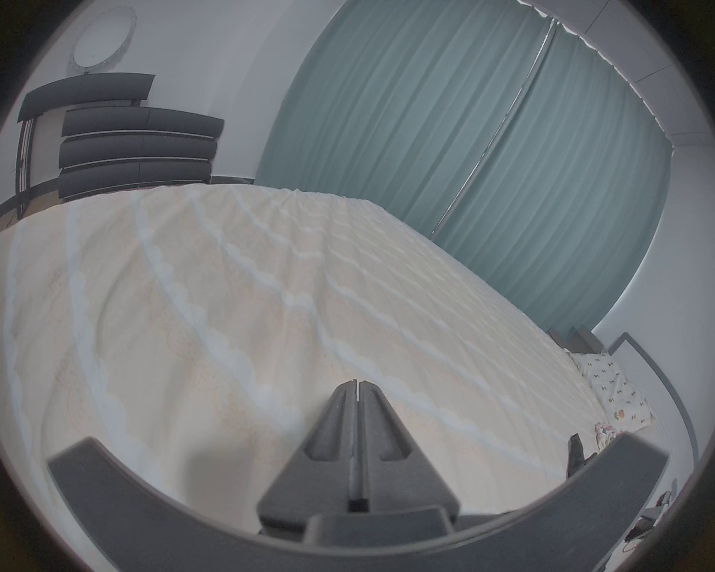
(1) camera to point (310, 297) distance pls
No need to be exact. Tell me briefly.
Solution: 0.18 m, roughly.
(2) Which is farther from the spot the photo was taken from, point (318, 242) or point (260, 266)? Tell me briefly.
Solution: Probably point (318, 242).
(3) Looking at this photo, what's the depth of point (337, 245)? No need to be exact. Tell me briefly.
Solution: Roughly 0.32 m.
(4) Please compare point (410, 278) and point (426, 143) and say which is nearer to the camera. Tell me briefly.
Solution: Point (410, 278) is the nearer one.
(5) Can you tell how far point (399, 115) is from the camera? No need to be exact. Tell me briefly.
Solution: Somewhere near 1.03 m.
